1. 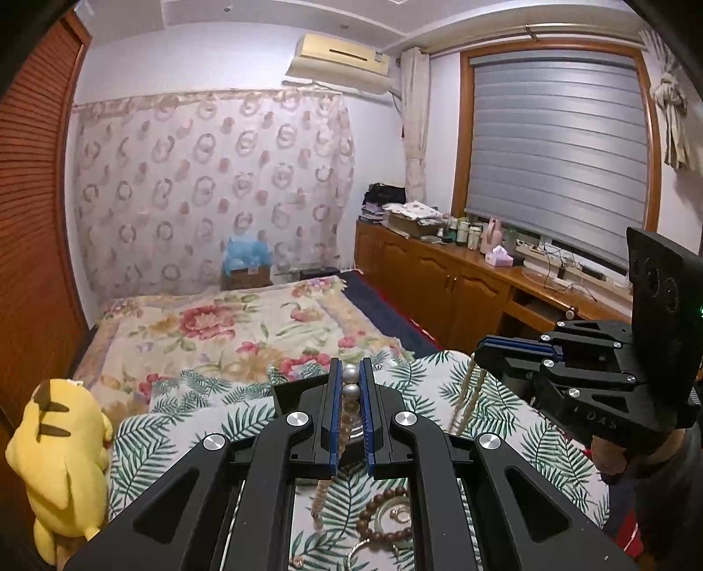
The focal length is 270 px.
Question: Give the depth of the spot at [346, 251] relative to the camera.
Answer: 2.44m

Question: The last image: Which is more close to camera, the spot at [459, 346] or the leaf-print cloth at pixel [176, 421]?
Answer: the leaf-print cloth at pixel [176, 421]

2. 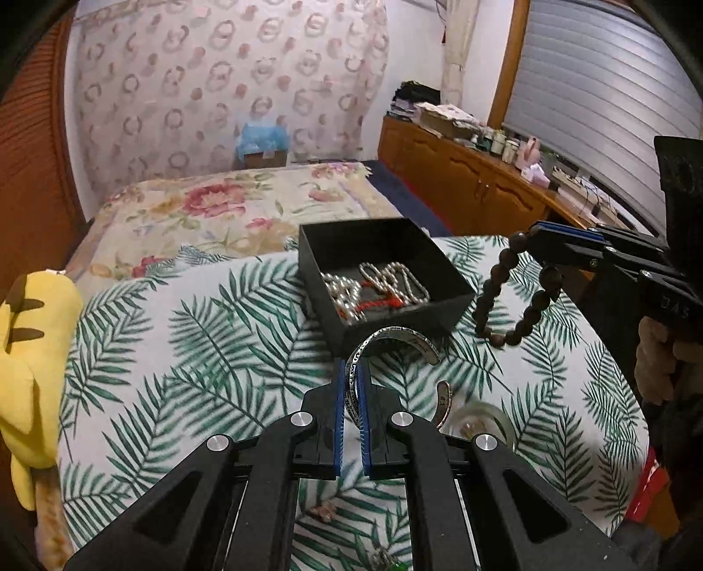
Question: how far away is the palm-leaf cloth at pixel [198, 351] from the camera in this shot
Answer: 0.20m

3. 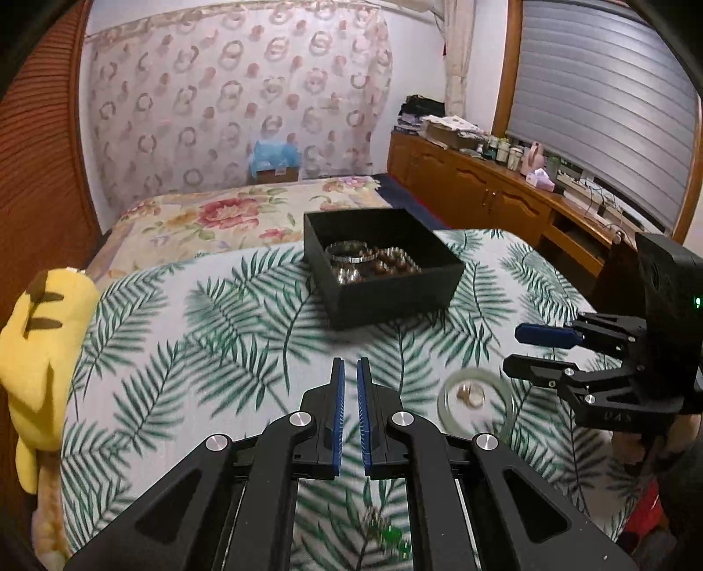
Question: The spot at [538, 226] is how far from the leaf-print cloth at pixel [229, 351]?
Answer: 1.42m

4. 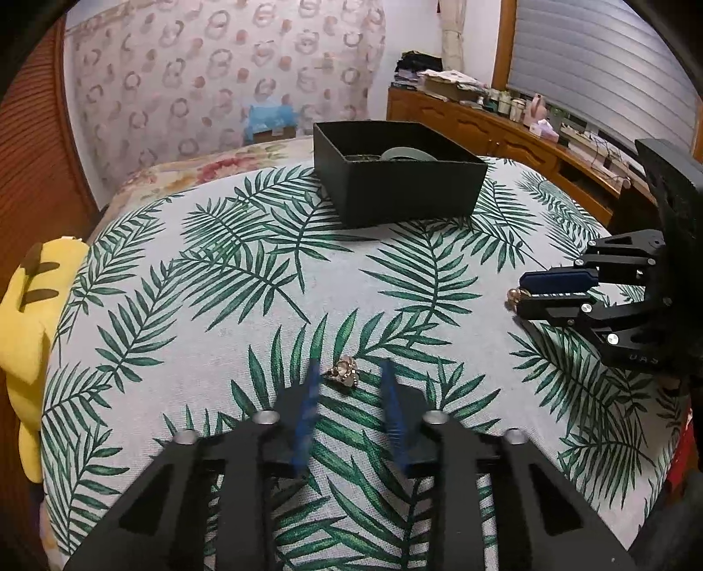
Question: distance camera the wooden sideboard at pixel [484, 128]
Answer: 1.17m

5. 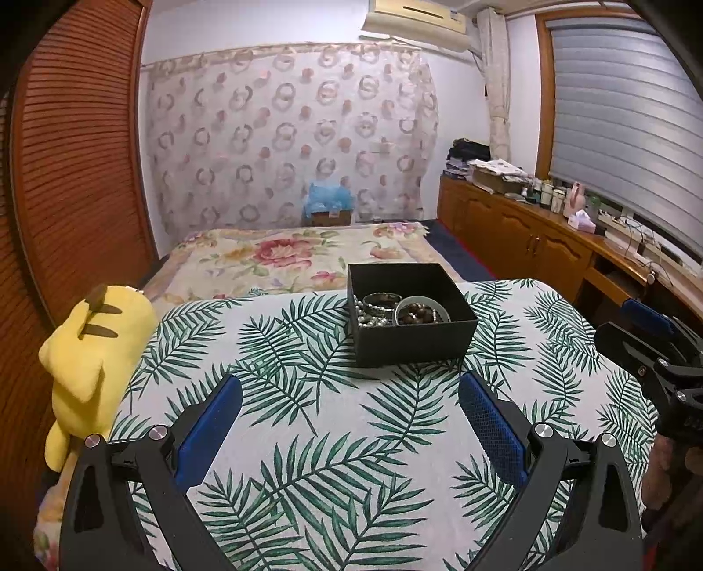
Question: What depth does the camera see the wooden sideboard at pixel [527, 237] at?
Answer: 1.30m

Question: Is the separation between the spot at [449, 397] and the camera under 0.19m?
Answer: no

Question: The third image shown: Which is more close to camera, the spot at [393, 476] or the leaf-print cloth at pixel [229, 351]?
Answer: the spot at [393, 476]

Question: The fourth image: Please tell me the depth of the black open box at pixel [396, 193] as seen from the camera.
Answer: 0.19m

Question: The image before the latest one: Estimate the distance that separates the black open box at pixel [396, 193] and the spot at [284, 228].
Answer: 0.09m

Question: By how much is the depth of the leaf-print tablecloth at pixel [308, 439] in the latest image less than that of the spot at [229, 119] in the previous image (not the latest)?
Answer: 1.25m

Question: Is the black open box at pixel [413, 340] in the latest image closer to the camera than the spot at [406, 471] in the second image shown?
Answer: no

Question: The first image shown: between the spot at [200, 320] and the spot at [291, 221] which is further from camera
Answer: the spot at [291, 221]

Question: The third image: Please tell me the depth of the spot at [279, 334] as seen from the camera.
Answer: 0.23m

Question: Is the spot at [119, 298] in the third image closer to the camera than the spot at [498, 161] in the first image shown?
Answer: yes

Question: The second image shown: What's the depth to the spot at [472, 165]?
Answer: 1.32m

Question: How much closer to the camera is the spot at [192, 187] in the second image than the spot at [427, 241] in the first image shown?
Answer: 0.78m

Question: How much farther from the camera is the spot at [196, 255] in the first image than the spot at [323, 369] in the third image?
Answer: 1.59m

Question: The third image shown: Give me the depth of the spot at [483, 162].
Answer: 1.34m

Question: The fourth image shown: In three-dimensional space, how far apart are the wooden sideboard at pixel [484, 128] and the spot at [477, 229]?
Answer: 1.47m

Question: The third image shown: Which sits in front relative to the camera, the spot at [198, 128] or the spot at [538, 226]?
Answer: the spot at [538, 226]

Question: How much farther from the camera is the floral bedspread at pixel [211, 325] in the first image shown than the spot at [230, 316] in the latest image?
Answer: 0.72m

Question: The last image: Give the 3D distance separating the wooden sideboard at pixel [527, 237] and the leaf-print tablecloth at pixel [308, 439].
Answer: 1.60m

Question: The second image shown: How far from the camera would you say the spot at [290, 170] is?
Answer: 1.19m

